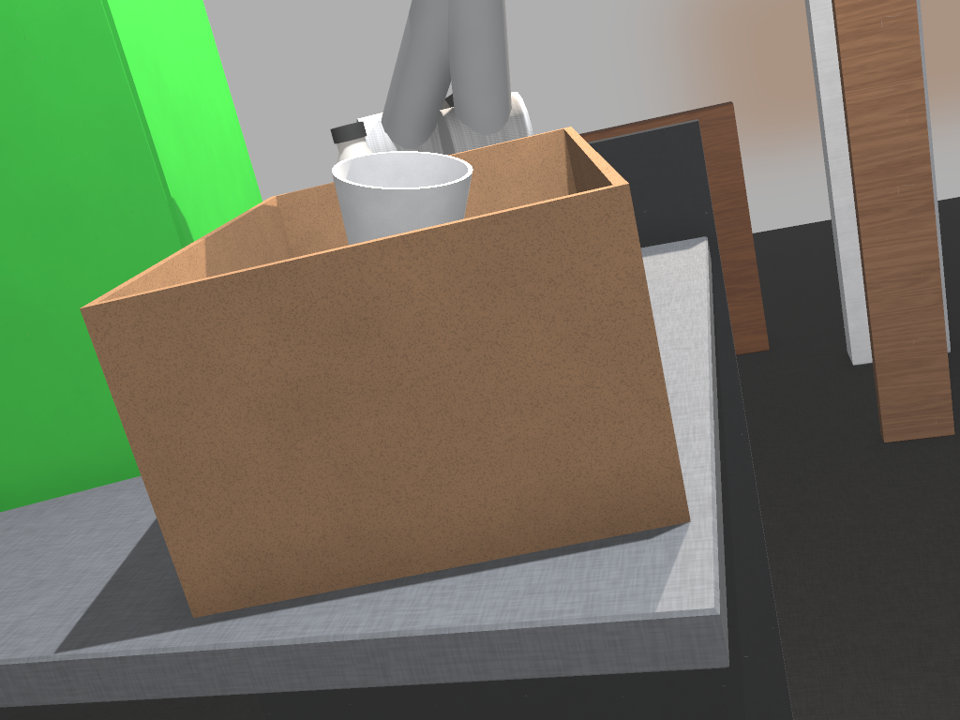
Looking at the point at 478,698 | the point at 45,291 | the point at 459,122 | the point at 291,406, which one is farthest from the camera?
the point at 478,698

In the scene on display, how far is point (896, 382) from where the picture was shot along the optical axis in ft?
7.68

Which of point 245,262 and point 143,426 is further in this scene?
point 245,262

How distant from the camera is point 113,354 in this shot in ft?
1.47

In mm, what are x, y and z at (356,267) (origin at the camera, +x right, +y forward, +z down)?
(-56, 433, -42)

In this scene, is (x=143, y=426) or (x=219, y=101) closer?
(x=143, y=426)

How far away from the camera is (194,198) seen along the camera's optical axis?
75.1cm

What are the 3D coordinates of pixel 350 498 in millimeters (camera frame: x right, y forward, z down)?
(-64, 468, 69)

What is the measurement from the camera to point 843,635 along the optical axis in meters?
1.74

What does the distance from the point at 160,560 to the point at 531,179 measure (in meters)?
0.42

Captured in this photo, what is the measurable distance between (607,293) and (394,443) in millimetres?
125

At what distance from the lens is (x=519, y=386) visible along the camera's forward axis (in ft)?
1.47

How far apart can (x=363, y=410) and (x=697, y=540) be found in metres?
0.17

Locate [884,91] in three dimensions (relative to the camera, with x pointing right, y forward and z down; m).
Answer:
(0.910, 2.126, -0.604)

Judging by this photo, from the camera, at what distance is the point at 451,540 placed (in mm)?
474

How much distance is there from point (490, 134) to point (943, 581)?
55.92 inches

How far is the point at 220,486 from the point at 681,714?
3.257ft

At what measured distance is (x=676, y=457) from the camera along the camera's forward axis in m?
0.46

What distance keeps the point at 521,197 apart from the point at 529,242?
37.5cm

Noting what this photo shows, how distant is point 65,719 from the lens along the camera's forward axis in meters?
2.06

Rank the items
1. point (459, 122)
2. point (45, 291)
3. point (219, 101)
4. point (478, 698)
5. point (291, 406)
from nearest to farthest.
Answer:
point (291, 406), point (45, 291), point (459, 122), point (219, 101), point (478, 698)

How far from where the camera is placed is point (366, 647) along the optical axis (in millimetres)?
440

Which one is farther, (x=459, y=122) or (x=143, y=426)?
(x=459, y=122)
